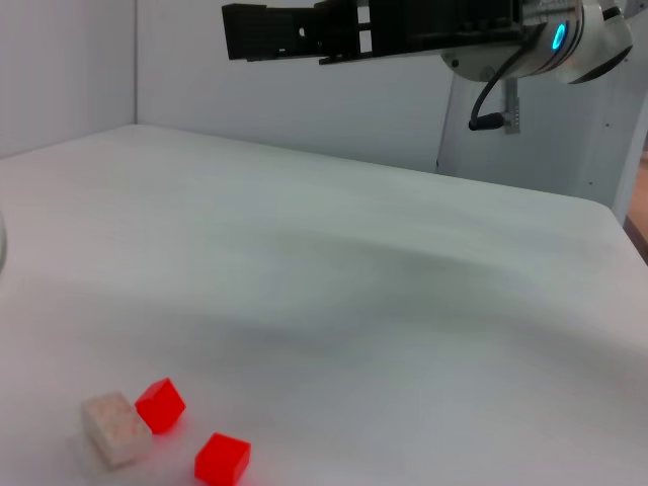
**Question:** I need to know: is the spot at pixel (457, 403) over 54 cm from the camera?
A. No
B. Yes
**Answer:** A

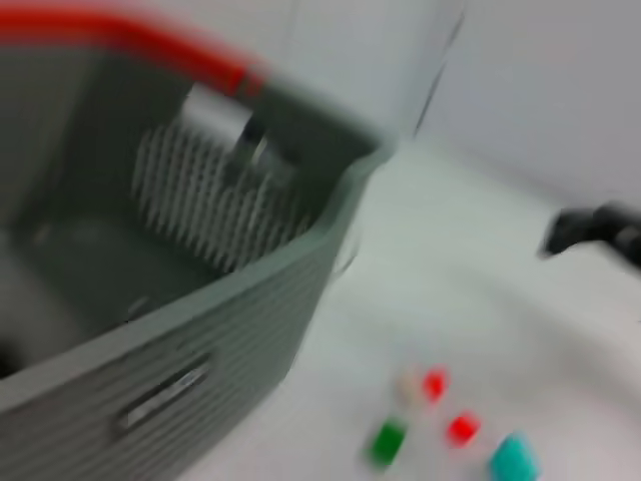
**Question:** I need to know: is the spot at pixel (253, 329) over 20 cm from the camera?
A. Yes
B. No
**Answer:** A

